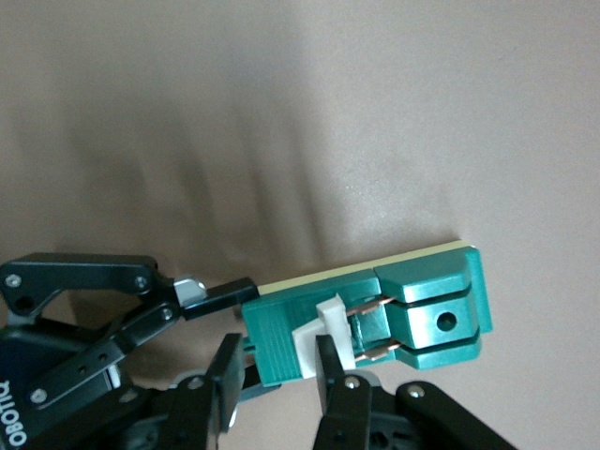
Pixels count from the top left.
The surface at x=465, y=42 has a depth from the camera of 18.1 cm.
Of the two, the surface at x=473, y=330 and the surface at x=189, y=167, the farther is the surface at x=189, y=167.
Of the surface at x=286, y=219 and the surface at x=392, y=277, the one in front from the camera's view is the surface at x=392, y=277.
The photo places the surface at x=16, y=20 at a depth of 18.2 cm.
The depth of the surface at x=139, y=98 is 18.7 cm.
